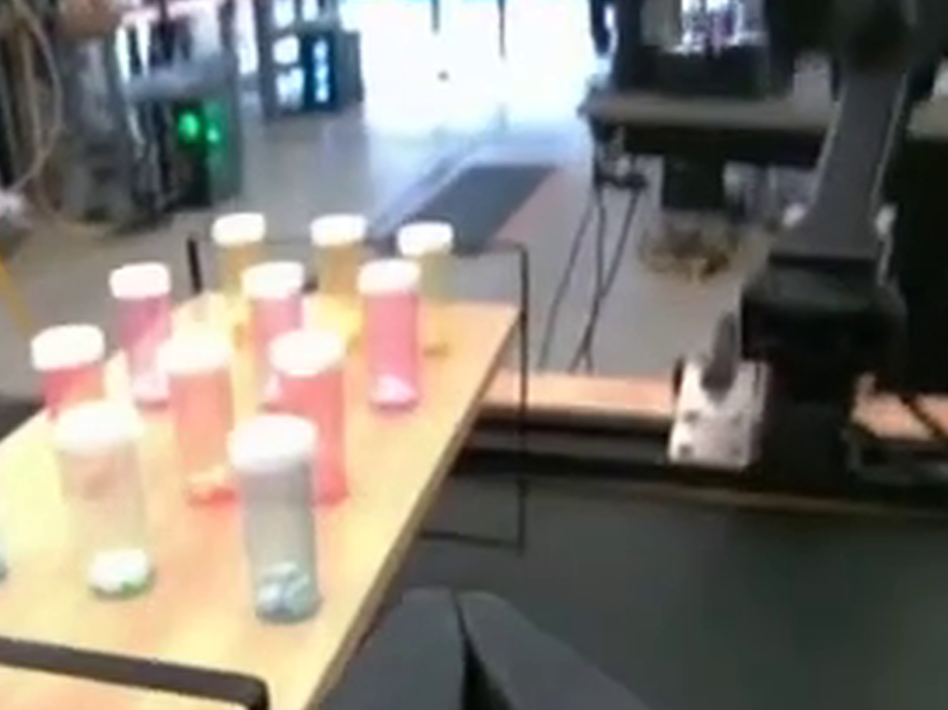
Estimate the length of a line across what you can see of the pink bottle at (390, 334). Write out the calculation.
Real size ≈ 6.8 cm
Endpoints: (387, 259), (394, 410)
Apparent size = √((394 - 387)² + (410 - 259)²) = 151 px
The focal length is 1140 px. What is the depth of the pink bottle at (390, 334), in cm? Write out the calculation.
Depth = focal length × real size / apparent size = 1140 × 6.8 / 151 = 51.3 cm
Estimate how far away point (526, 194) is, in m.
4.579
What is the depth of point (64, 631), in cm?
37.1
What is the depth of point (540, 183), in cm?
474.3
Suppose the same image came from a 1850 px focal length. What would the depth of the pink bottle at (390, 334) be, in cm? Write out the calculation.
Depth = focal length × real size / apparent size = 1850 × 6.8 / 151 = 83.3 cm
